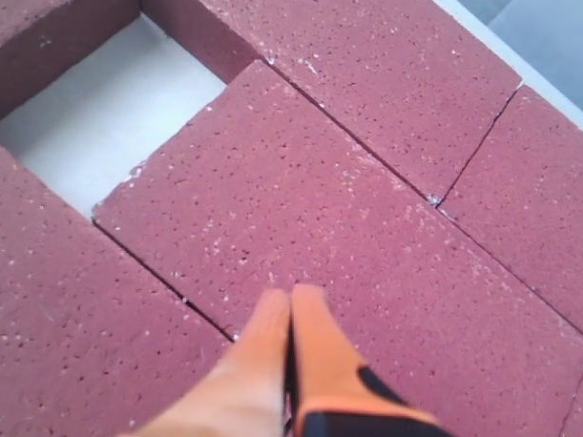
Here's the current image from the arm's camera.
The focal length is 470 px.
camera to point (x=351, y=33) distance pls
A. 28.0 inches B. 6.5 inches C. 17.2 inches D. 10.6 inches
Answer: D
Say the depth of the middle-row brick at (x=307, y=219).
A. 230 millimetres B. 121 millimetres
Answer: A
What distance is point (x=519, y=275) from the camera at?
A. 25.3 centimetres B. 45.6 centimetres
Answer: A
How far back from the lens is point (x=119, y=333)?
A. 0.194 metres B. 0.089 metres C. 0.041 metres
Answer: A
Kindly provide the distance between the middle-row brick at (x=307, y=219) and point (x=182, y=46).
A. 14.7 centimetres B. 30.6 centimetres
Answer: A
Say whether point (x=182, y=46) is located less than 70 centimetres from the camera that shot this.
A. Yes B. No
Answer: A
